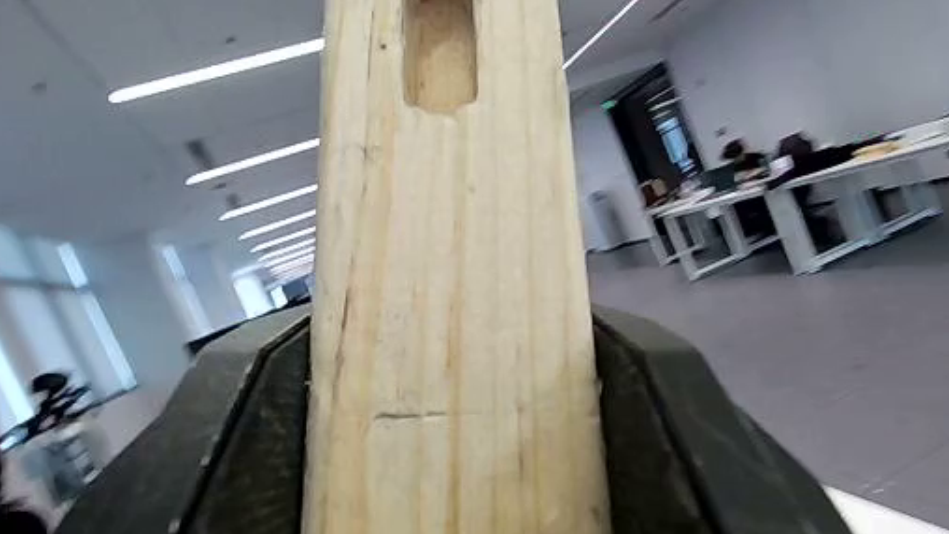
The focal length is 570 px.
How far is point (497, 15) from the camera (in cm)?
9.1
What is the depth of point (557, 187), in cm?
8.5
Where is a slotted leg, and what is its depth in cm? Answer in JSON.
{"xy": [447, 174], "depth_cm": 8.4}
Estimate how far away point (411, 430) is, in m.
0.071
